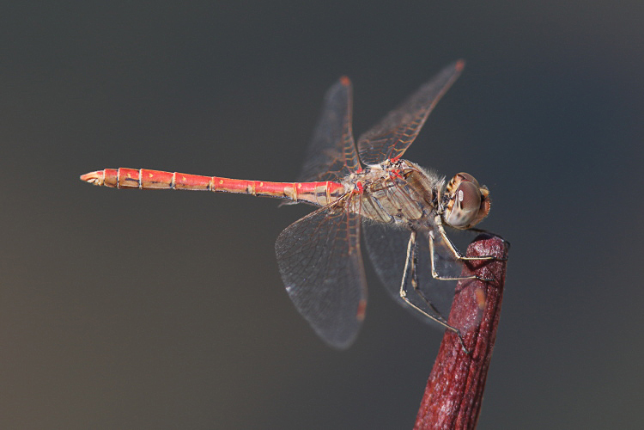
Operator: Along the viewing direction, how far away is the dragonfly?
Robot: That's 3.0 inches.
